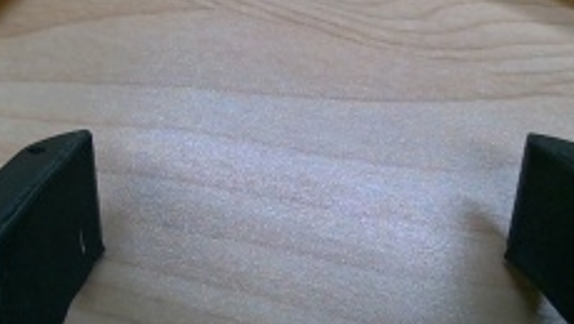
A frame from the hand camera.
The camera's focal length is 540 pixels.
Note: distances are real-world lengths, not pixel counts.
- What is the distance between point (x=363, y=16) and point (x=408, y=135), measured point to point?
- 3.3 cm
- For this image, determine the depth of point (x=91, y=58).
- 11.9 cm
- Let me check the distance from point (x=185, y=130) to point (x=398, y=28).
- 5.5 cm
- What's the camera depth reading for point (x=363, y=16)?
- 12.8 cm
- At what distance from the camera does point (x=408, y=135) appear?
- 11.5 cm
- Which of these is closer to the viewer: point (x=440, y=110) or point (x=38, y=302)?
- point (x=38, y=302)
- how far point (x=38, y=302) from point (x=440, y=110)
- 8.6 cm
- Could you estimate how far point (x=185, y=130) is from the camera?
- 11.2 cm
